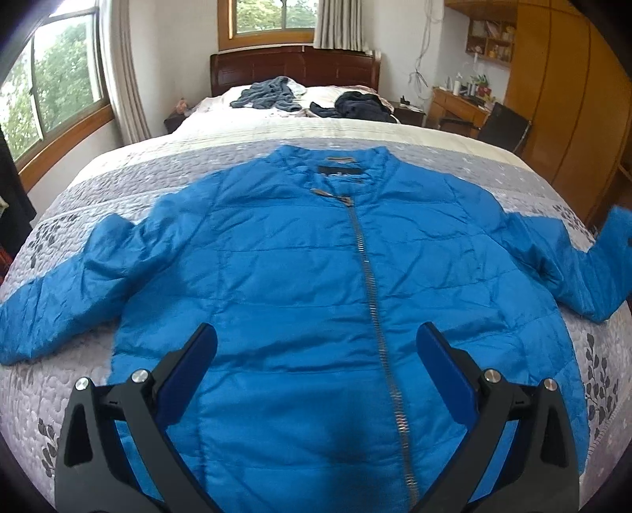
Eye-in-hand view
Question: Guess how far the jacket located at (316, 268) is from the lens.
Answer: 22.3 cm.

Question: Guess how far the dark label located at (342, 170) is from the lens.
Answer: 33.9 cm.

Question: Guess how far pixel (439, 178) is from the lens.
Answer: 32.9 cm.

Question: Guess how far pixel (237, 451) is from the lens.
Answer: 11.0 cm.

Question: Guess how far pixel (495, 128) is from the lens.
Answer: 131.1 cm.

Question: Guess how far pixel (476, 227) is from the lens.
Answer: 27.0 cm.

